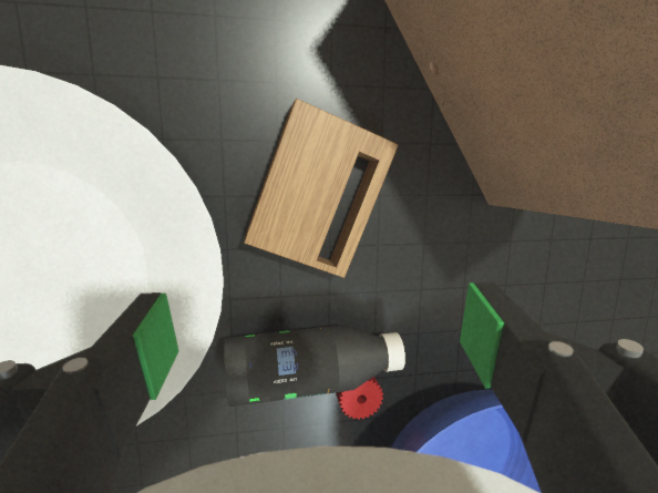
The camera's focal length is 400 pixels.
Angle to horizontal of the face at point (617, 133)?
90°
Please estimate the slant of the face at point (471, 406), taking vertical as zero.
10°
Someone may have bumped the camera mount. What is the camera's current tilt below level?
75°
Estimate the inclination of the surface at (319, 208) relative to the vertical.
90°
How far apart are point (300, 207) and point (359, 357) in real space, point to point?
5 in
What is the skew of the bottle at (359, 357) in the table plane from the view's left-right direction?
2°
